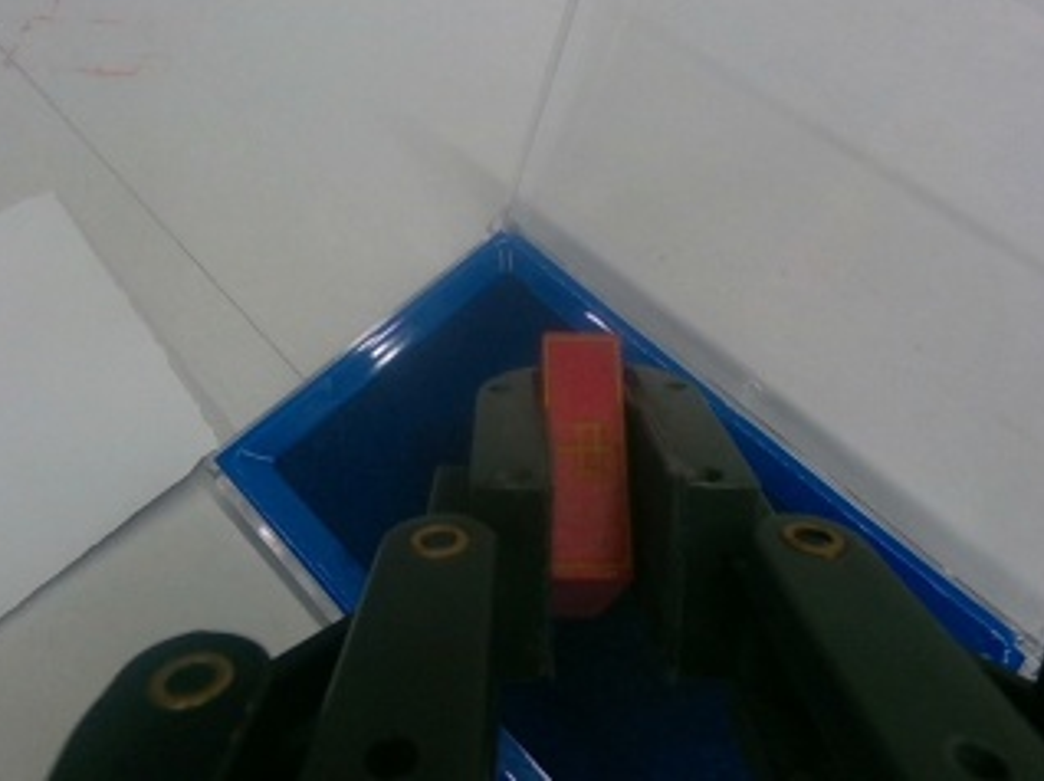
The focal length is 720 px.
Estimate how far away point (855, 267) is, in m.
0.181
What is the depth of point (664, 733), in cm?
12.1
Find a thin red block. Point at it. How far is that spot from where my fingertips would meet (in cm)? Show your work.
Where the fingertips would meet: at (574, 428), depth ≈ 11.2 cm
Thin red block: at (586, 470), depth ≈ 9.3 cm
Ahead = object depth − fingertip depth = 9.3 − 11.2 = -1.9 cm
Right of the fingertips ≈ 0.0 cm
Down from the fingertips ≈ 0.4 cm
Straight-line distance = √(ahead² + right² + down²) = √((-1.9)² + 0.0² + 0.4²) = 1.9 cm
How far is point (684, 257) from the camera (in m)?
0.183
